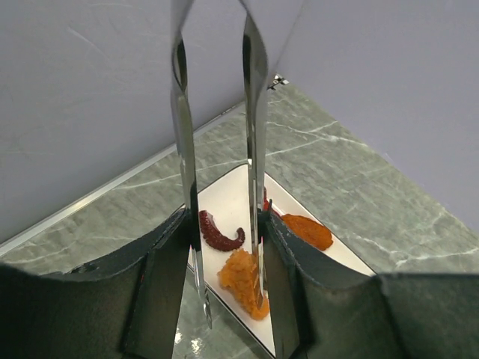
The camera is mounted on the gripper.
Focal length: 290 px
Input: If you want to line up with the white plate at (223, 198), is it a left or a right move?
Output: left
